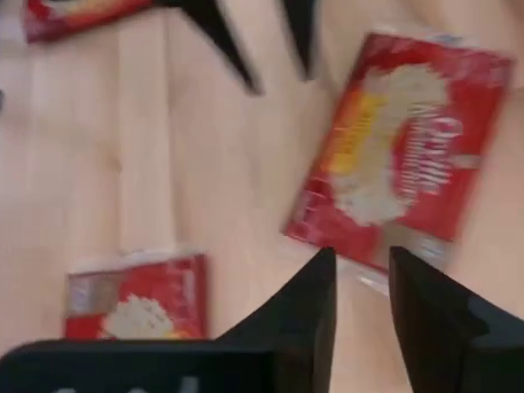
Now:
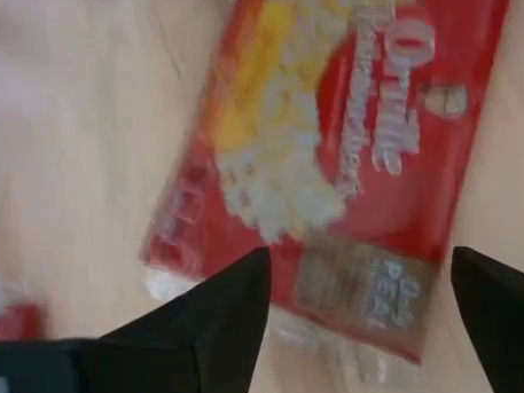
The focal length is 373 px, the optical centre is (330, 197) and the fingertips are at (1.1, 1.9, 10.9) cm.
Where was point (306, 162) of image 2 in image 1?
[385, 185]
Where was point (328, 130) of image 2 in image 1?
[399, 169]
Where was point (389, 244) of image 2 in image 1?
[431, 231]
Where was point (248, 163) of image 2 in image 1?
[351, 183]
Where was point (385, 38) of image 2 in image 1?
[432, 123]
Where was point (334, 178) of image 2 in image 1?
[401, 194]
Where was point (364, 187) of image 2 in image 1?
[418, 200]
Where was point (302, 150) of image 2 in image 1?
[383, 178]
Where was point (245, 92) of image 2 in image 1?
[350, 144]
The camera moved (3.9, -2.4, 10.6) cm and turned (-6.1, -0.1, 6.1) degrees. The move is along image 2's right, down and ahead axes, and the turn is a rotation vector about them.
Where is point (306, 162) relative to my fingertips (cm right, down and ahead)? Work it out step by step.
Match in image 1: (385, 185)
Lens distortion: small
With the camera's turn undone = (385, 185) rotated by (6.1, 0.1, -6.1) degrees = (382, 139)
Disparity in x = 382 - 306 = 76 px
Pixels from centre = 382 - 330 = 52 px
Depth = (focal length * move right - pixels from centre * move ahead) / disparity = (373 * 3.9 - 52 * 10.6) / 76 = (1454.7 - 551.2) / 76 = 903.5 / 76 = 11.9 cm
Right of the camera = (x - centre x) * depth / focal length = (306 - 330) * 11.9 / 373 = -0.8 cm
Down from the camera = (y - centre y) * depth / focal length = (162 - 197) * 11.9 / 373 = -1.1 cm
From the fingertips = (right, down, depth) - fingertips = (-0.8, -1.1, 11.9) - (1.1, 1.9, 10.9) = (-1.9, -3.0, 1.0) cm
Between the fingers? no
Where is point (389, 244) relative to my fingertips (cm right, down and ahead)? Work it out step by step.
Match in image 1: (431, 231)
Lens distortion: small
With the camera's turn undone = (431, 231) rotated by (6.1, 0.1, -6.1) degrees = (432, 180)
Disparity in y = 180 - 244 = -64 px
Pixels from centre = 180 - 197 = -17 px
Depth = (focal length * move down - pixels from centre * move ahead) / disparity = (373 * (-2.4) - (-17) * 10.6) / (-64) = (-895.2 - (-180.2)) / (-64) = -715 / (-64) = 11.2 cm
Right of the camera = (x - centre x) * depth / focal length = (389 - 330) * 11.2 / 373 = 1.8 cm
Down from the camera = (y - centre y) * depth / focal length = (244 - 197) * 11.2 / 373 = 1.4 cm
From the fingertips = (right, down, depth) - fingertips = (1.8, 1.4, 11.2) - (1.1, 1.9, 10.9) = (0.7, -0.5, 0.3) cm
Between the fingers? yes
